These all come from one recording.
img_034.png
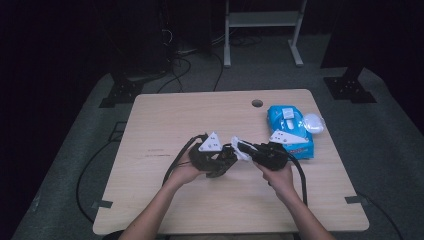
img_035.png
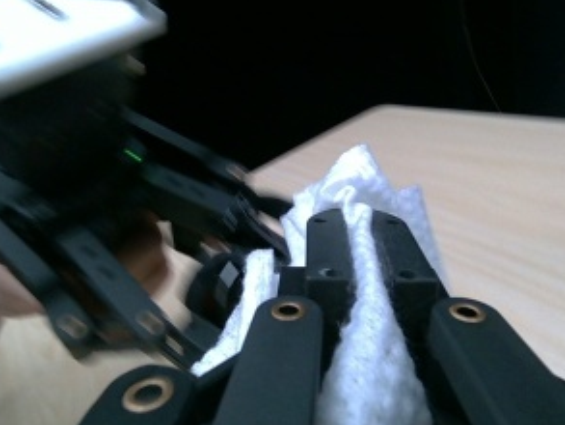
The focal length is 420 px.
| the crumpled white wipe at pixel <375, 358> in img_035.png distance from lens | 2.7 inches |
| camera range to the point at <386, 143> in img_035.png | 20.8 inches |
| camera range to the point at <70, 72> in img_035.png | 4.8 inches |
